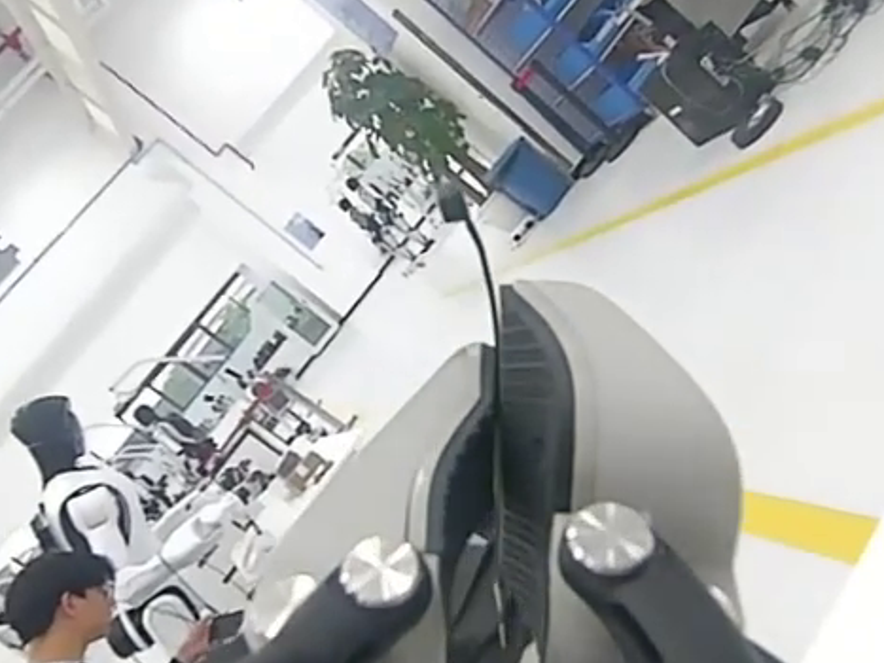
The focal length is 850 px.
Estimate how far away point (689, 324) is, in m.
2.856
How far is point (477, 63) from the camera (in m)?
5.164
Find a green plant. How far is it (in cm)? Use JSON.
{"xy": [373, 99], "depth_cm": 546.8}
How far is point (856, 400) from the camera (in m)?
1.855
